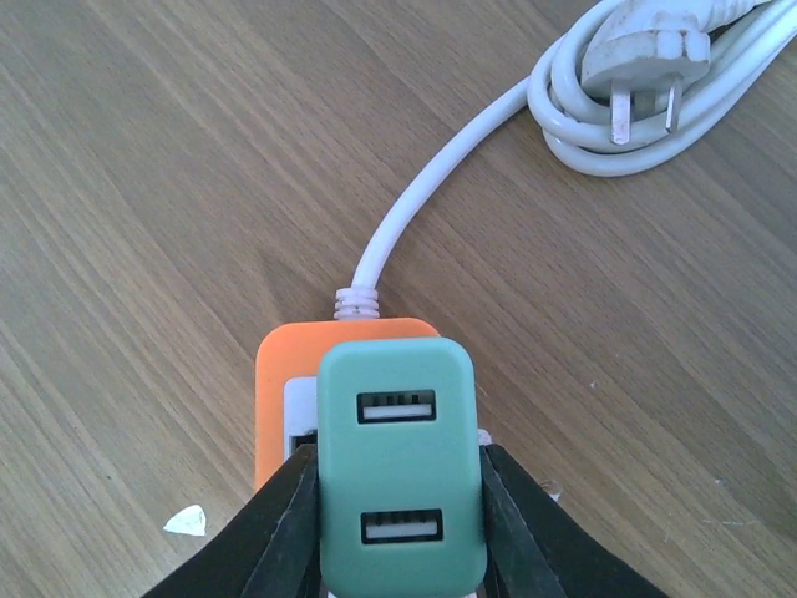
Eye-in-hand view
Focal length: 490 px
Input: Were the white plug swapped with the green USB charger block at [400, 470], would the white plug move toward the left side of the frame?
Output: yes
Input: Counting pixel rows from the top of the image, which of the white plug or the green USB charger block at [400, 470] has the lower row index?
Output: the white plug
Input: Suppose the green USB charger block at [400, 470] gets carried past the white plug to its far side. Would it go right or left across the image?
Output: right
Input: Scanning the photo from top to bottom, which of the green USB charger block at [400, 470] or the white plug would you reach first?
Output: the white plug
